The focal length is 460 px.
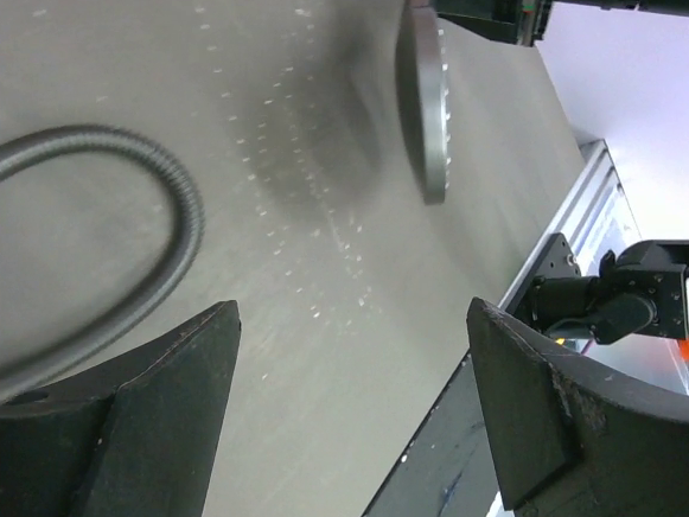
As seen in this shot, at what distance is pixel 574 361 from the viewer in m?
0.09

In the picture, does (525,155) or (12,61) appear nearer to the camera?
(12,61)

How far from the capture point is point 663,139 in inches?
23.88

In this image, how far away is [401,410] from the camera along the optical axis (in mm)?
364

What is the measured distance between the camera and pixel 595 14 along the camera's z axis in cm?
54.1

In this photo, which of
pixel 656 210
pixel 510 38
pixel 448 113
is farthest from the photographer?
pixel 656 210

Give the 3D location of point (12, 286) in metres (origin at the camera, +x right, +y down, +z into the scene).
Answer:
(-0.155, 0.013, 0.215)

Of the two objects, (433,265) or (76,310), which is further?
(433,265)

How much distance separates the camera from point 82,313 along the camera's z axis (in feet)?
0.76

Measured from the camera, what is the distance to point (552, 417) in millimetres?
85

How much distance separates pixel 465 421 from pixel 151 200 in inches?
12.40

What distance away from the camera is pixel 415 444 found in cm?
36.9

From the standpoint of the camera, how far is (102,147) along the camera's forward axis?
243 millimetres

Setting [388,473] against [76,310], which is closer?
[76,310]

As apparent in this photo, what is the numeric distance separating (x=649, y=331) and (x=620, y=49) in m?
0.37

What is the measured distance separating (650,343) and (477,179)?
1.454 ft

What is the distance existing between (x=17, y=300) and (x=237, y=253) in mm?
116

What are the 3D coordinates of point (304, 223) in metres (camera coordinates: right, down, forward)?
(-0.028, -0.024, 0.322)

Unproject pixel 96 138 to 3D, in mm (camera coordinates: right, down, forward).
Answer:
(-129, -63, 240)

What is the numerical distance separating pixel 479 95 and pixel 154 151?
343 millimetres

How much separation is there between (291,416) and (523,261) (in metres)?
0.31

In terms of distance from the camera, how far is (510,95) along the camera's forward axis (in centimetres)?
50.9

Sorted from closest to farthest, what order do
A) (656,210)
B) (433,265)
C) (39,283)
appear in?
1. (39,283)
2. (433,265)
3. (656,210)
